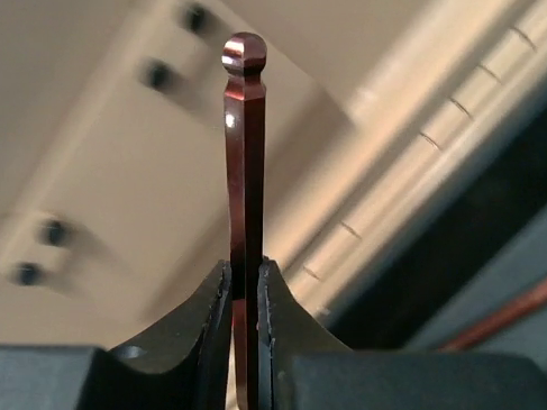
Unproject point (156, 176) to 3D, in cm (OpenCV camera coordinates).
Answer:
(-5.7, -1.4, 21.5)

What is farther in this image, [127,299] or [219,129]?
[127,299]

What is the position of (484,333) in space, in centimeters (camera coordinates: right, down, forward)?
(9.5, 5.7, 19.5)

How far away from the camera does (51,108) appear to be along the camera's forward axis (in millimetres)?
204

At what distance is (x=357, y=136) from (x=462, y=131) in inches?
1.97

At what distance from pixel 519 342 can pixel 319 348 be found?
0.483 ft

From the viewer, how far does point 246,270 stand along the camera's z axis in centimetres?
12.9

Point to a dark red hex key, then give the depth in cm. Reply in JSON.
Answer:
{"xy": [246, 158], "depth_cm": 11.0}

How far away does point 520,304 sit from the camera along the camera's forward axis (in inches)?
7.42

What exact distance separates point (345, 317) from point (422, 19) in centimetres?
15.4

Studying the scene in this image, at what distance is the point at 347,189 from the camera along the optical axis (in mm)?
222

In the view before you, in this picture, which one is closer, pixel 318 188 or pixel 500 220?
pixel 500 220

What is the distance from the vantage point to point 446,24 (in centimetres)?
21.0

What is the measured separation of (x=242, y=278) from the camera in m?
0.130

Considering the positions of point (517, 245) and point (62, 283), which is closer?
point (517, 245)

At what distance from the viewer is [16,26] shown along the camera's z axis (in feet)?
0.614

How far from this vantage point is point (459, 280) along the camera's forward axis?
0.692ft
